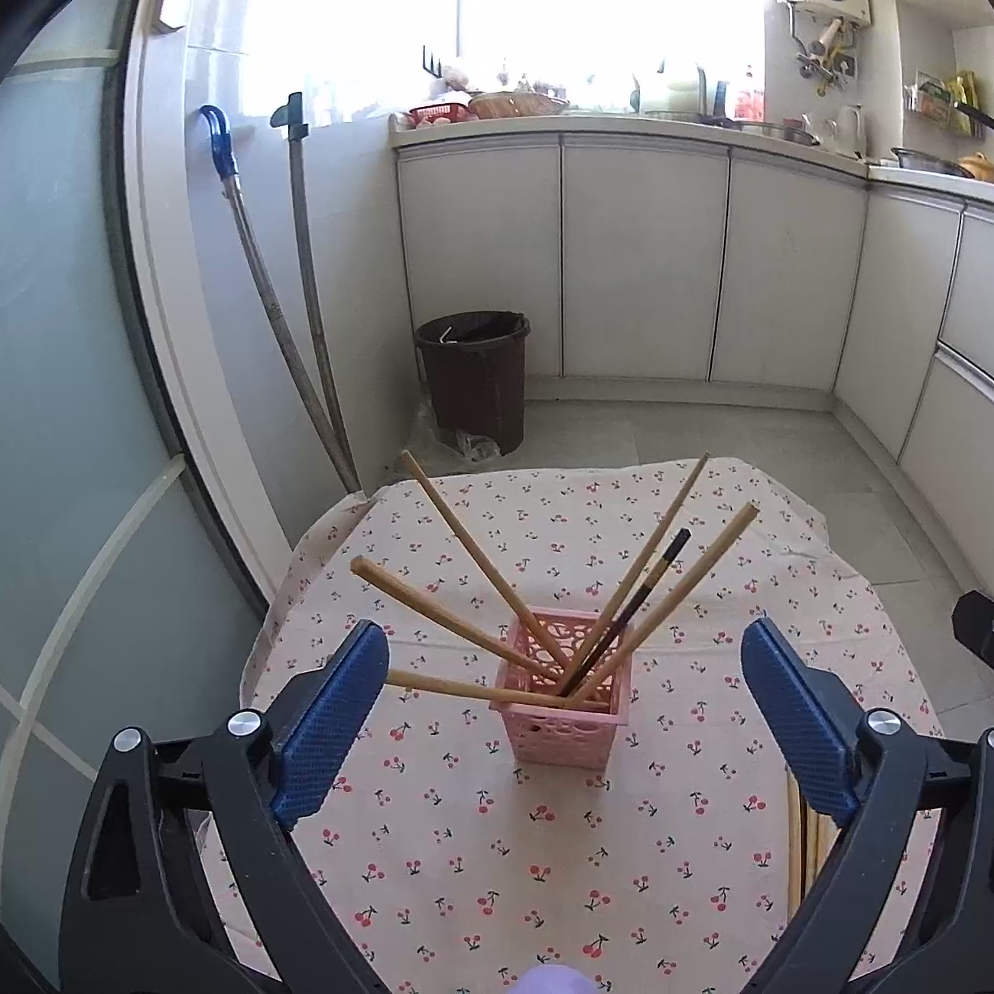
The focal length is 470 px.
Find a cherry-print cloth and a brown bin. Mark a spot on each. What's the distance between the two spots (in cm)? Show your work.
Cherry-print cloth: pixel (492, 857), depth ≈ 24.8 cm
Brown bin: pixel (476, 375), depth ≈ 95.6 cm
Gap in the image plane ≈ 52.0 cm
Depth gap = 95.6 - 24.8 = 70.8 cm
Total distance = √(gap in the image plane² + depth gap²) = √(52.0² + 70.8²) = 87.8 cm
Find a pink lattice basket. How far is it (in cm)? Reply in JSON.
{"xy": [564, 716], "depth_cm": 24.1}
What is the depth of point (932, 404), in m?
0.79
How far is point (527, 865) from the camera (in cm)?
24.4
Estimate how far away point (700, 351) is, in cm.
120.0
